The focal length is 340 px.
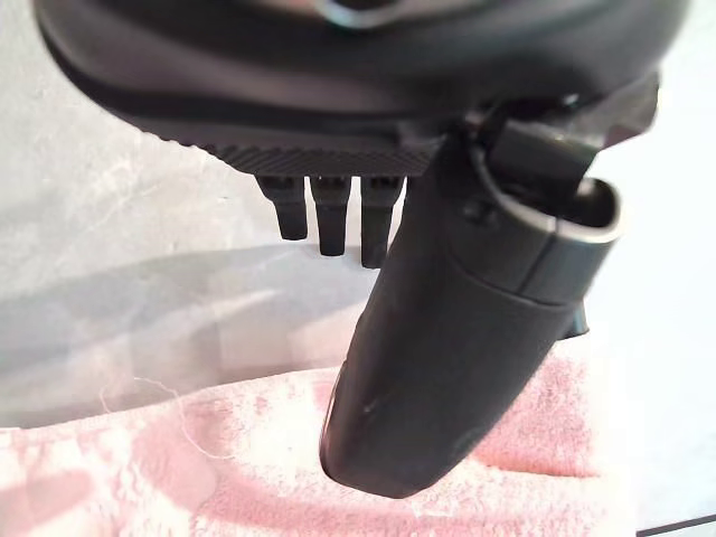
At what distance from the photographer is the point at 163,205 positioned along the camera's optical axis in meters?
0.201

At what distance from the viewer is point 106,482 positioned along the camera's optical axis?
16.0 cm

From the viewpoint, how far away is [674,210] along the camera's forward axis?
0.193m

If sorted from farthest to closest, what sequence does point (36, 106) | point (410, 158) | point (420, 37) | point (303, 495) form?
point (36, 106), point (303, 495), point (410, 158), point (420, 37)

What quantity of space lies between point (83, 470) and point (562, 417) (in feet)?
0.720

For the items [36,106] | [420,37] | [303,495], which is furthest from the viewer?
[36,106]

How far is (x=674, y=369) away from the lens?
20.4 centimetres

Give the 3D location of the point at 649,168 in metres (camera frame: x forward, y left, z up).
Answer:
(0.190, -0.164, 0.063)

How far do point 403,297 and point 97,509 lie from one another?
19.4 cm

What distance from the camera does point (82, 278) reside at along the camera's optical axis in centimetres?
20.8

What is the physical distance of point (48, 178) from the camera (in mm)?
200

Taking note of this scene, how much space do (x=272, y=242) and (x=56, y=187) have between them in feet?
0.436

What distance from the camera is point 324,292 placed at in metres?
0.204

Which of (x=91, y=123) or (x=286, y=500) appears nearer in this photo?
(x=286, y=500)

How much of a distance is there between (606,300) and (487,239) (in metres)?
0.200

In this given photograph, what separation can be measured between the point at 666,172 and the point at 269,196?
0.219 metres

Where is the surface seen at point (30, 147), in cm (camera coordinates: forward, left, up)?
(19.8, 19.5, 7.9)

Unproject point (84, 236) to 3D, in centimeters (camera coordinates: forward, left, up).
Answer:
(20.4, 16.6, 2.6)

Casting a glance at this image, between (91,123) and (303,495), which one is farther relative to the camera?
(91,123)

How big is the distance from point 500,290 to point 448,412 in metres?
0.030

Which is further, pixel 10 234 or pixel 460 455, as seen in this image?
pixel 10 234

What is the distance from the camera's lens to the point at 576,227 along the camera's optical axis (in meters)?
0.046

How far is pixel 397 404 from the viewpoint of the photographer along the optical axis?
7.0 centimetres
